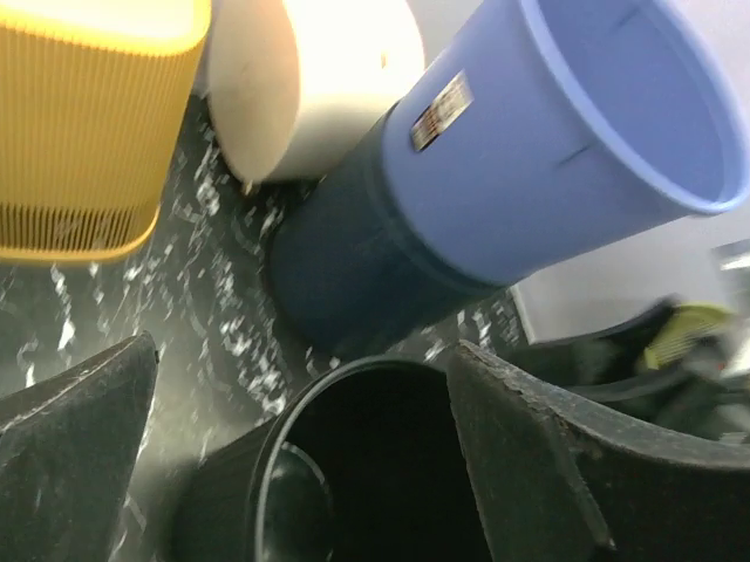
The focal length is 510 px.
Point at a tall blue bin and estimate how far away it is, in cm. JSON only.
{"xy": [561, 137], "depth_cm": 31.4}
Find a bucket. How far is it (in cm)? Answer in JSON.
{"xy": [354, 494], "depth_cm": 56.1}
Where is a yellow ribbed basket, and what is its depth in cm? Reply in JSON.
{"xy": [43, 94], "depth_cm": 35.5}
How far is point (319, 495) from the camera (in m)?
0.584
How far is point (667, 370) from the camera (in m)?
0.270
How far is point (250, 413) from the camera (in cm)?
58.7
